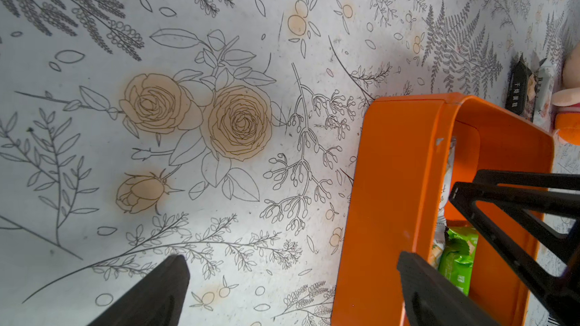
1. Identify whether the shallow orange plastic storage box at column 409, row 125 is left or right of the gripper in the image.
right
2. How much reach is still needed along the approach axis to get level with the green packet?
approx. 6.3 centimeters
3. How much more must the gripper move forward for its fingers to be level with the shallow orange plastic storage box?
approx. 6.5 centimeters
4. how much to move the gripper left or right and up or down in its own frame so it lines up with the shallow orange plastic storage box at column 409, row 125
right 7.5 centimeters; up 2.9 centimeters
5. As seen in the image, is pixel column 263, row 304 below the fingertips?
yes
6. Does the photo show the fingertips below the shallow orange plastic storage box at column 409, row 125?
yes
